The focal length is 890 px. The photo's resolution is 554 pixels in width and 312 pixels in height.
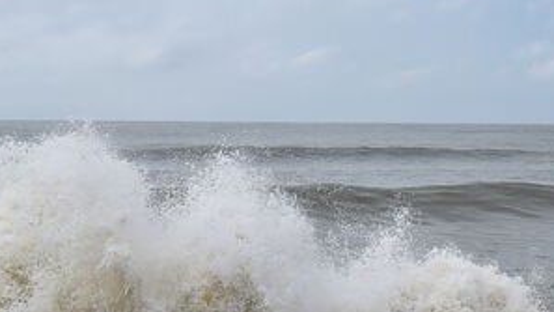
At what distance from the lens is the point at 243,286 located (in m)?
6.13

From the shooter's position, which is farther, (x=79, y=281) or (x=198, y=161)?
(x=198, y=161)

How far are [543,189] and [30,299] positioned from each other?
18.0 meters

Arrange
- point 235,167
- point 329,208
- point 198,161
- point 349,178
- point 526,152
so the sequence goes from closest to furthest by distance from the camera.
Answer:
point 235,167
point 329,208
point 349,178
point 198,161
point 526,152

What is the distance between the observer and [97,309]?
19.3 feet

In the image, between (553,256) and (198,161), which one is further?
(198,161)

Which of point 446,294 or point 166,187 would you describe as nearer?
point 446,294

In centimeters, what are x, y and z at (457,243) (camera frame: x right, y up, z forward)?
(291, -142, 1431)

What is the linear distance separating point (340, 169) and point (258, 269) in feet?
77.7

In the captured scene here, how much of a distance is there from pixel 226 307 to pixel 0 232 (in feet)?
5.67

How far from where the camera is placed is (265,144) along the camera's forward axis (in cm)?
4704

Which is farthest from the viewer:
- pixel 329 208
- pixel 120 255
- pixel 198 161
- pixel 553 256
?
pixel 198 161

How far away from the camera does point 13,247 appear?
6197 mm

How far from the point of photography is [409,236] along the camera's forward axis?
1507cm

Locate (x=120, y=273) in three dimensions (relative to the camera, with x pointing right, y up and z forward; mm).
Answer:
(-1076, -806, 6009)

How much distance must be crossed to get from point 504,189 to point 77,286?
17065mm

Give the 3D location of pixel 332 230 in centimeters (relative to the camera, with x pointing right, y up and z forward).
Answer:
(97, -131, 1546)

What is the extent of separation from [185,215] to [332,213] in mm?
11461

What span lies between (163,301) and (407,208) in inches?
525

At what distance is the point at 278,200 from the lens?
7375 mm

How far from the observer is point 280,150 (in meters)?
40.6

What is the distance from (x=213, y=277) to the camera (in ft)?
20.0

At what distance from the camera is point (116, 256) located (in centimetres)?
597
